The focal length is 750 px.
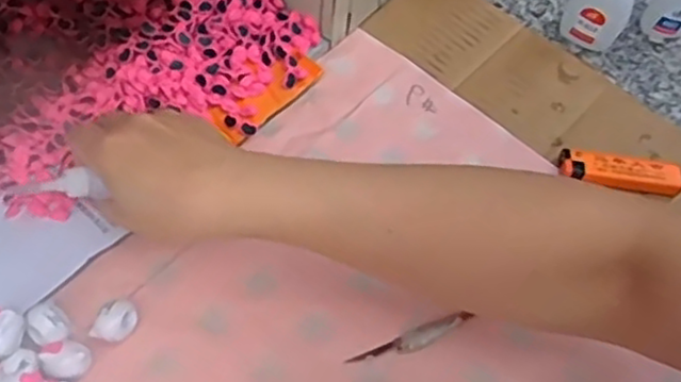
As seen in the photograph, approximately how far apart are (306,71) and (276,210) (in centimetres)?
15.9

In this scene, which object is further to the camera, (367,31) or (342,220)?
(367,31)

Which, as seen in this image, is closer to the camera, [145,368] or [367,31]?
[145,368]

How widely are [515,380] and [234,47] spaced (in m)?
0.287

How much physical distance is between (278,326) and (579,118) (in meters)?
0.272

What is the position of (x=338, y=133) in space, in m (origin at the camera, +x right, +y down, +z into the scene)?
(-0.002, -0.040, 0.518)

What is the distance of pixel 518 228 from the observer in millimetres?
376

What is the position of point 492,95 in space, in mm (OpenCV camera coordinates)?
(112, -71, 553)

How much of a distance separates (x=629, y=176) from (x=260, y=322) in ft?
0.876

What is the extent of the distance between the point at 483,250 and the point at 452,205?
27 millimetres

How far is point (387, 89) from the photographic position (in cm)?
55.0

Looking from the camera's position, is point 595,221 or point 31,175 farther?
point 31,175

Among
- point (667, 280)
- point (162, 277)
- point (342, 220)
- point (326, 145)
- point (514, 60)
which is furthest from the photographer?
point (514, 60)

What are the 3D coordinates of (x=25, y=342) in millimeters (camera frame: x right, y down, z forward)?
(-174, 84, 406)

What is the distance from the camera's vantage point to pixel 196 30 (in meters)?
0.520

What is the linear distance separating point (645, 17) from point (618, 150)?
0.139 m

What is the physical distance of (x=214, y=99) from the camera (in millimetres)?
501

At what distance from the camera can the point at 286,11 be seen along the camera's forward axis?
0.548 metres

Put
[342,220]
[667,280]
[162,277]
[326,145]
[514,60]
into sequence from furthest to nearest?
1. [514,60]
2. [326,145]
3. [162,277]
4. [342,220]
5. [667,280]

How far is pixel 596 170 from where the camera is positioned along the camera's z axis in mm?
509

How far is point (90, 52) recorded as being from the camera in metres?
0.510

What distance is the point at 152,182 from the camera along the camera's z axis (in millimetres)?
395

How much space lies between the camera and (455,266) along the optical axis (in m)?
0.387
